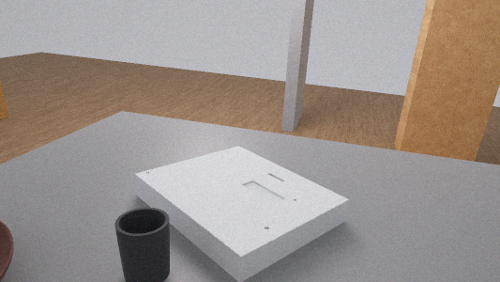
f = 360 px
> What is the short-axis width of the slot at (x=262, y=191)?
0.019 m
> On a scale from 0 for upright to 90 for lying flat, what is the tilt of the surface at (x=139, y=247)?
2°
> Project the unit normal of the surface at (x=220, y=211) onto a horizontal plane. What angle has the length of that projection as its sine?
0°
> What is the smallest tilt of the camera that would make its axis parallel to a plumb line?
69°
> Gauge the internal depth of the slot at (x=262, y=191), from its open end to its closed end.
0.003 m
